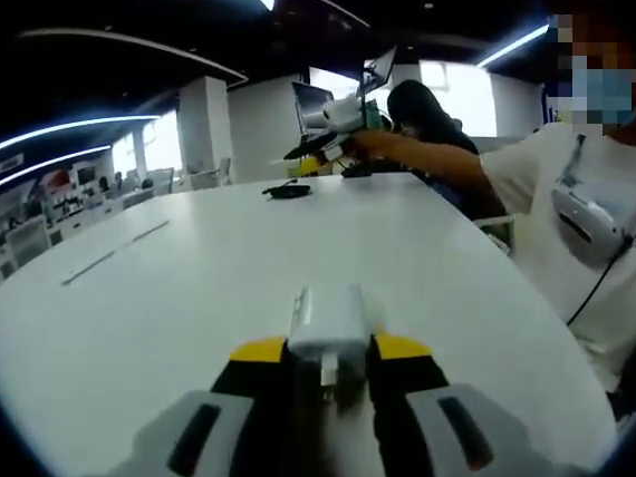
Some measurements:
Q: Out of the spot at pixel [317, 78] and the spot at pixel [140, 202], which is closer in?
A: the spot at pixel [140, 202]
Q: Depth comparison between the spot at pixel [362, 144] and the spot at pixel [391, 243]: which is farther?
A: the spot at pixel [362, 144]
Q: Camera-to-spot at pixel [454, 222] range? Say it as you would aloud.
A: twenty-eight centimetres
